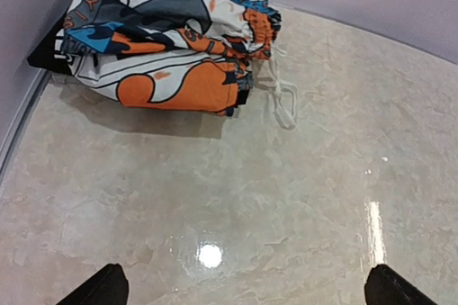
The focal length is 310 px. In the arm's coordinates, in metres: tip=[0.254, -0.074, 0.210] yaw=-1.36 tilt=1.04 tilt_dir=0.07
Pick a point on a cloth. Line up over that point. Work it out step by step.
Cloth: pixel (164, 29)
Where the gripper would land: (192, 300)
Error right in the picture ≈ -0.064 m
Error up in the picture ≈ 0.255 m
Picture right, in the arm's axes = (cos(yaw), sin(yaw)) = (cos(-1.36), sin(-1.36)) = (0.209, -0.978)
Picture up, in the arm's axes = (-sin(yaw), cos(yaw)) = (0.978, 0.209)
Move = error right × picture right + error up × picture up = -0.064 × (0.209, -0.978) + 0.255 × (0.978, 0.209) = (0.236, 0.116) m
Target = tip + move = (0.254, -0.074) + (0.236, 0.116) = (0.490, 0.042) m
Distance to move = √(0.236² + 0.116²) = 0.263 m
Lined up already (within 0.02 m)? 0.263 ≥ 0.02, so no
